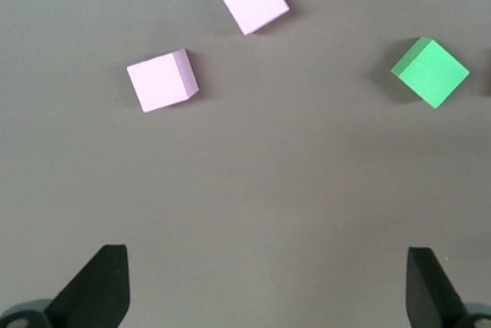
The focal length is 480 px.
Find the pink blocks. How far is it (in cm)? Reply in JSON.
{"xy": [163, 80], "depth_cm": 58.1}
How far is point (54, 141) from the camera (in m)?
0.666
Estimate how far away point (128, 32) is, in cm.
63.4
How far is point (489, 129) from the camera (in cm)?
64.1
